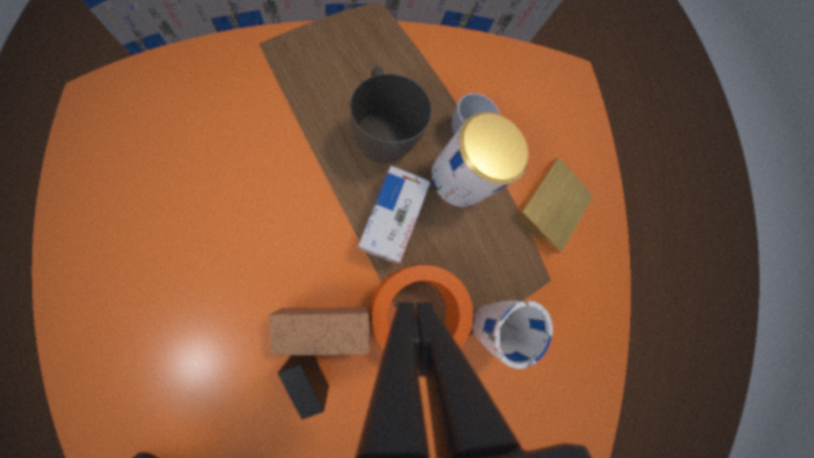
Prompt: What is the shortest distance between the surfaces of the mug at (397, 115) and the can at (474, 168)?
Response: 2.8 centimetres

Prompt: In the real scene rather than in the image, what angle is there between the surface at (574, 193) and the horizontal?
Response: 0°

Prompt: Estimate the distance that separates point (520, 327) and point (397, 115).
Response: 29.4 centimetres

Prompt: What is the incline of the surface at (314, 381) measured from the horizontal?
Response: 89°

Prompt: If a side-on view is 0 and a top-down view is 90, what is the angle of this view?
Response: 77°

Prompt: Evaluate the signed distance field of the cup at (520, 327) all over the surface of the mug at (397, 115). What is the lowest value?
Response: 18.7 centimetres

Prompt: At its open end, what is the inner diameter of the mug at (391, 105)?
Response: 8.1 centimetres

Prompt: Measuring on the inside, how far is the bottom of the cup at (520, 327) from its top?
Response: 8.7 centimetres

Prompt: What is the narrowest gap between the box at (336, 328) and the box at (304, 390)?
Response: 0.5 centimetres

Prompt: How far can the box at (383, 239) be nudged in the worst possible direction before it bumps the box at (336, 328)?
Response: 5.8 centimetres

